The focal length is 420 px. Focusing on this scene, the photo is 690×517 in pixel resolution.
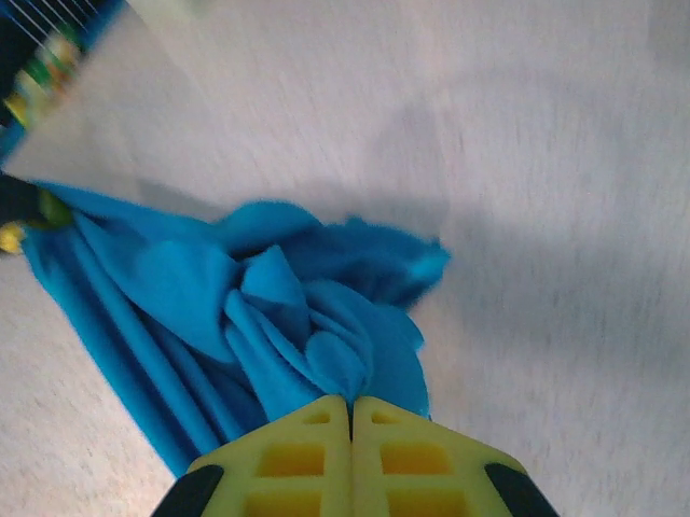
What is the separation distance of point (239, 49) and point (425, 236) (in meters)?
0.367

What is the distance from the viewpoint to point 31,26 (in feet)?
2.055

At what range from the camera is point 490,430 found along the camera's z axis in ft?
0.880

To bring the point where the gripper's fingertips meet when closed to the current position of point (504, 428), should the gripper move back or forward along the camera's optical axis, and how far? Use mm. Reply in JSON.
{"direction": "forward", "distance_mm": 173}

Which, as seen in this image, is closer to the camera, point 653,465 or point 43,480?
point 653,465

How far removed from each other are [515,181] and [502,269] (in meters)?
0.078

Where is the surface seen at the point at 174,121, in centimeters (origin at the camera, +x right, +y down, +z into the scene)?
(-20.8, -17.1, 50.5)

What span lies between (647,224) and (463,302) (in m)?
0.137

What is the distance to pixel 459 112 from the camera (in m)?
0.380

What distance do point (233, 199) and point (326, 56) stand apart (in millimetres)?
197

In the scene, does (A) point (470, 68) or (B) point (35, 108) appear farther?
(B) point (35, 108)

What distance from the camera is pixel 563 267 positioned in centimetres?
29.6

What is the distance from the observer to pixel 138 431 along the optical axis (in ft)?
1.128

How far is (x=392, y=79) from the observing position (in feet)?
1.386

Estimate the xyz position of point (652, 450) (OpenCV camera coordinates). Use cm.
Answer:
(17.5, 10.8, 23.9)

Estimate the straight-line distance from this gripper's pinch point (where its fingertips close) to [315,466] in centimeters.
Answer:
2.2

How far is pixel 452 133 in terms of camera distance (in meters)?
0.373

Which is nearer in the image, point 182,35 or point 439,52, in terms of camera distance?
point 439,52

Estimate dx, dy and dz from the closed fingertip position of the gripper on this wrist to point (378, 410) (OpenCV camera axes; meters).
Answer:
(0.005, -0.005, -0.010)

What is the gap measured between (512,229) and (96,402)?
38.0 centimetres

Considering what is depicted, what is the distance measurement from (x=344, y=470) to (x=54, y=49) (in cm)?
73.9

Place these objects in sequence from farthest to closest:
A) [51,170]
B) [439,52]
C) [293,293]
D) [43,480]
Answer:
[51,170]
[439,52]
[43,480]
[293,293]

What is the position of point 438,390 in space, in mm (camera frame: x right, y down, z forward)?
(62, 87, 287)

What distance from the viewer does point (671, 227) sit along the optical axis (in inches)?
11.22

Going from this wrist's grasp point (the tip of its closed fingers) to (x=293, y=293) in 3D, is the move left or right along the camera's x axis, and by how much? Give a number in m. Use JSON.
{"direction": "left", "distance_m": 0.025}

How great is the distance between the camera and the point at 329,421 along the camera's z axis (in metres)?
0.080

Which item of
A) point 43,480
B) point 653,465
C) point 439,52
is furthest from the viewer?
point 439,52
